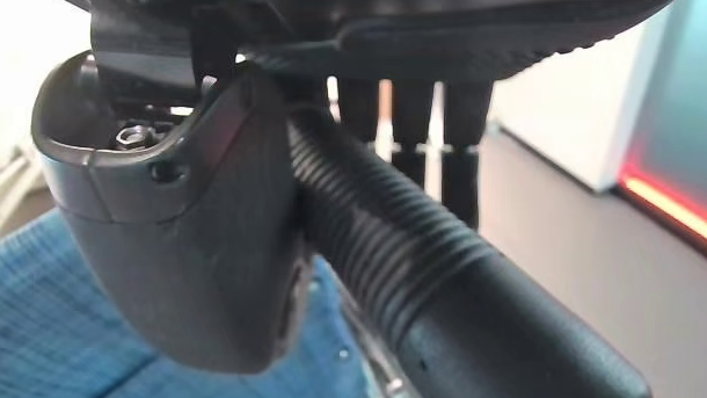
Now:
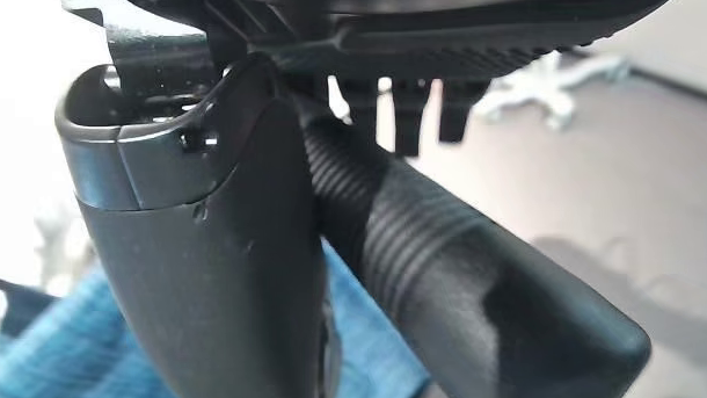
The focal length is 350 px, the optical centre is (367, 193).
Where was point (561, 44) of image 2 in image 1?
on the gripper
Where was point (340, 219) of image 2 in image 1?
on the gripper
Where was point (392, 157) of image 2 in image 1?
on the gripper
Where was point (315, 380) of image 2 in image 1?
on the gripper
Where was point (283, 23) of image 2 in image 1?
on the gripper
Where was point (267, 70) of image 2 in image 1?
on the gripper
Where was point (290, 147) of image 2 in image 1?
on the gripper
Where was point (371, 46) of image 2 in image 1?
on the gripper
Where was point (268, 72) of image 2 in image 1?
on the gripper
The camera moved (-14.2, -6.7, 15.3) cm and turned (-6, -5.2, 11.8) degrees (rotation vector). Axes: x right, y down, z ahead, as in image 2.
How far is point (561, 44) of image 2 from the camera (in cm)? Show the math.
Match in image 1: it moves with the camera, so can't triangulate
Estimated depth ≈ 6.8 cm
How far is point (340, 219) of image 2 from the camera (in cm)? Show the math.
Match in image 1: it moves with the camera, so can't triangulate
Estimated depth ≈ 8.2 cm
